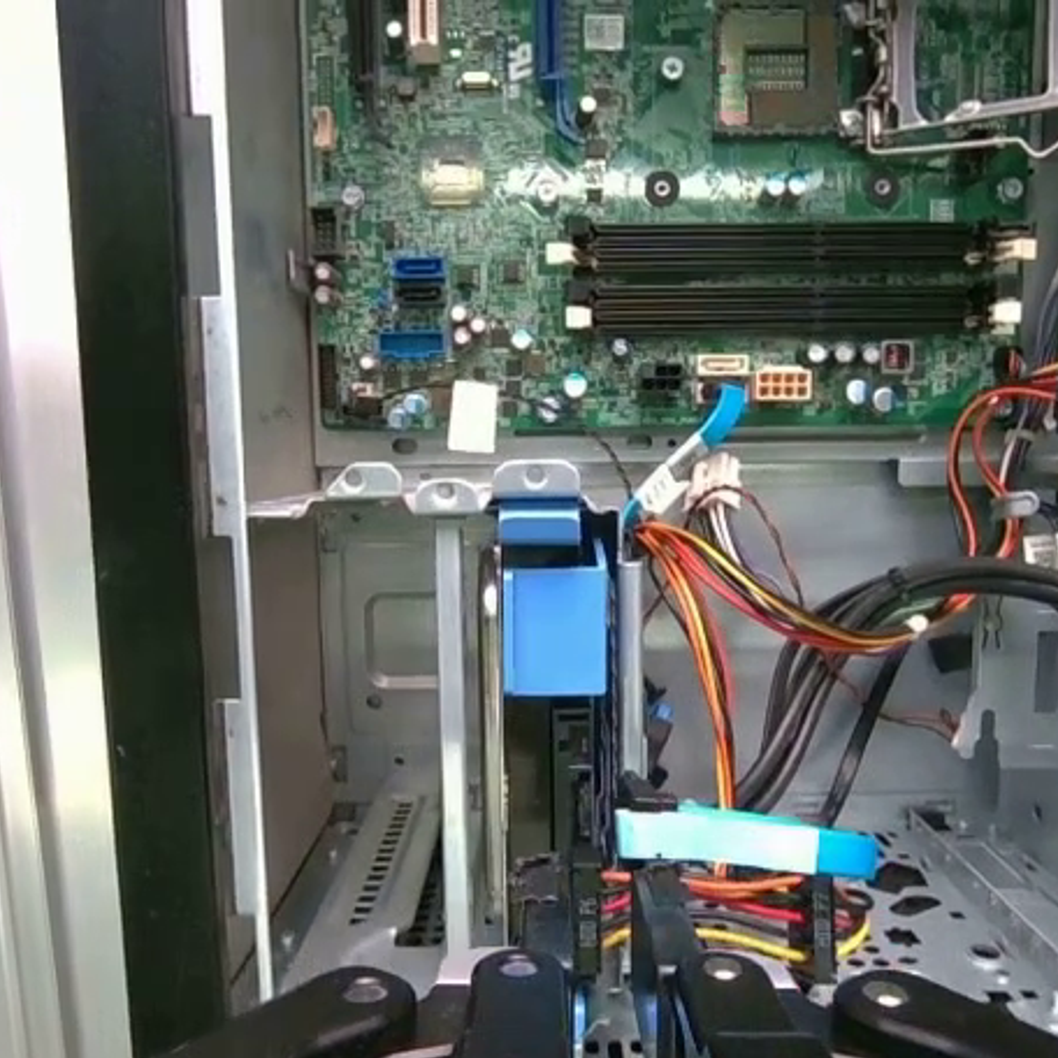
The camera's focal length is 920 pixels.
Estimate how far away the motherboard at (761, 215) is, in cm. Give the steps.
True size ~ 25.0 cm
Edges: (312, 215), (1024, 215)
Size in pixels = 1024 - 312 = 712 px
Distance from the camera = focal length * true size / size in pixels = 920 * 25.0 / 712 = 32.3 cm
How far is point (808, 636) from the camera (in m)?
0.285
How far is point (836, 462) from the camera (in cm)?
34.4
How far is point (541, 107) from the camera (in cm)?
32.0
